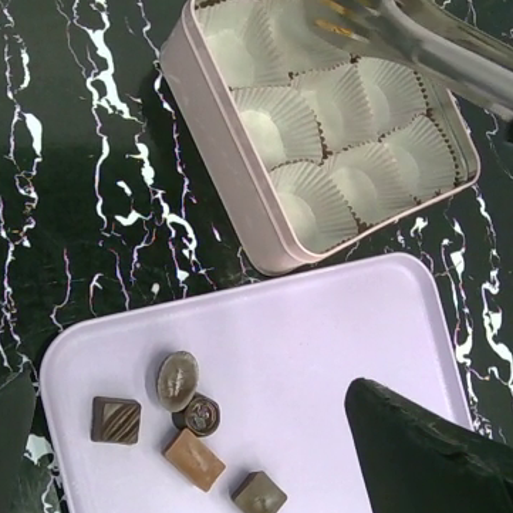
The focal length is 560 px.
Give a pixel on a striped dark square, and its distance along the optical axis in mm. <115, 419>, 319 millimeters
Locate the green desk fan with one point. Not in the image.
